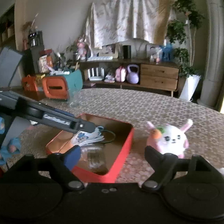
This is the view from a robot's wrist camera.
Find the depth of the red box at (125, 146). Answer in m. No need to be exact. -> 0.30
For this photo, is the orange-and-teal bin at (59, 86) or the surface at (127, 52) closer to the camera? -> orange-and-teal bin at (59, 86)
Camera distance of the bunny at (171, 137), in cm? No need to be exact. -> 28
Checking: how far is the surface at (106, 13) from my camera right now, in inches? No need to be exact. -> 60
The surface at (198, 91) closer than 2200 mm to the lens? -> Yes
